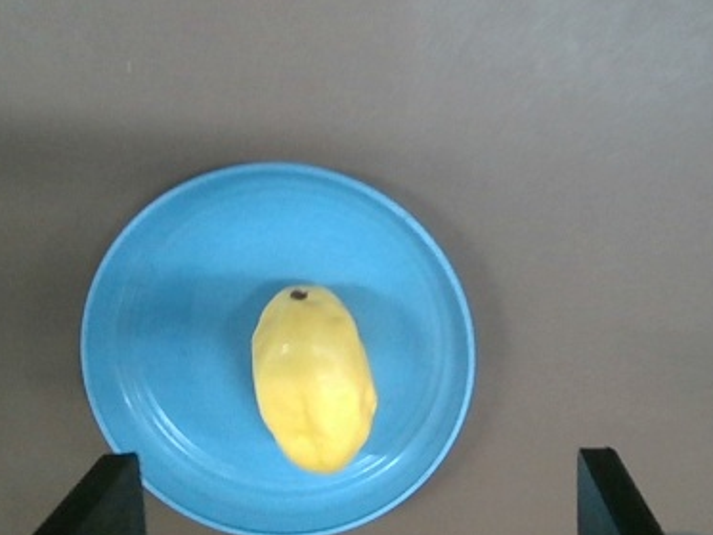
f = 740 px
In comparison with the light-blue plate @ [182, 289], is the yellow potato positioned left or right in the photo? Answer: Right.
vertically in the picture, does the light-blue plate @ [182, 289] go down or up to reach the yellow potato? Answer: Down.
